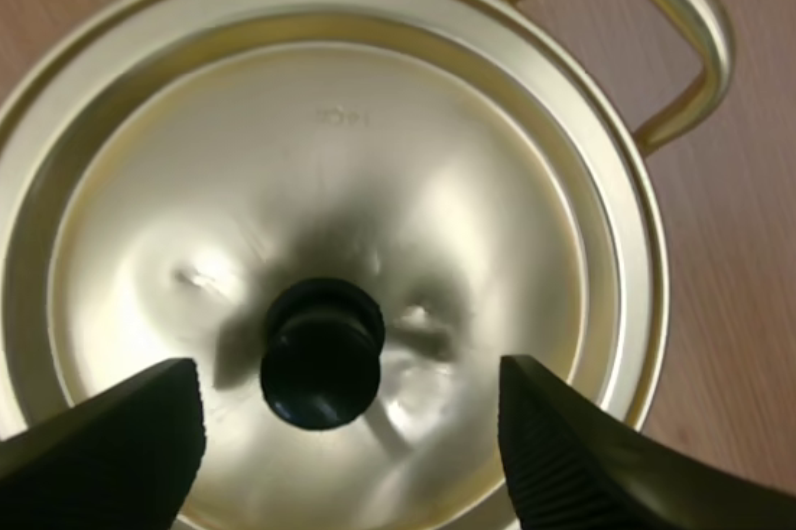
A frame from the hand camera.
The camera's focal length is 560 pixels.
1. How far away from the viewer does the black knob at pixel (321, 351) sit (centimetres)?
11.1 cm from the camera.
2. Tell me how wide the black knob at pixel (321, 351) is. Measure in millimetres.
Something like 23 mm.
